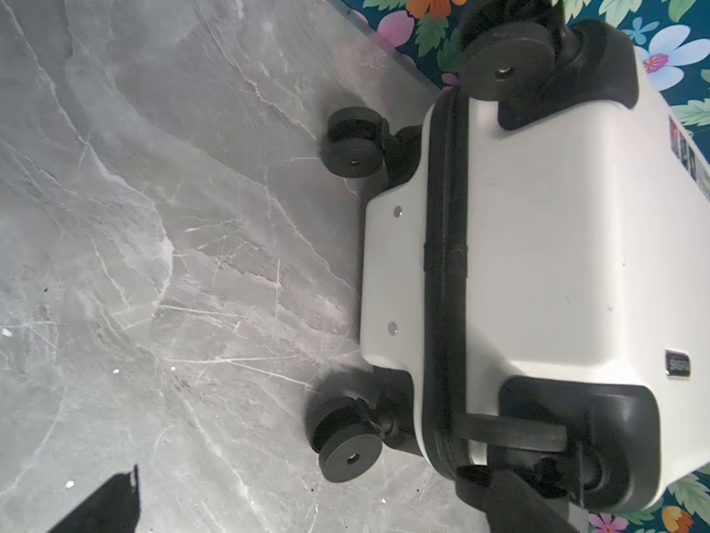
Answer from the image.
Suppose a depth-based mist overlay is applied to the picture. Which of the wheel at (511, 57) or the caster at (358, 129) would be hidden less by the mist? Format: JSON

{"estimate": "the wheel"}

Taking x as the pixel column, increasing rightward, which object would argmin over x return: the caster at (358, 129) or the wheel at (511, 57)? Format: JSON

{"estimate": "the caster"}

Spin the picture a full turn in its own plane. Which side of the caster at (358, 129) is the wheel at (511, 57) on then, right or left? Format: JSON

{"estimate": "right"}

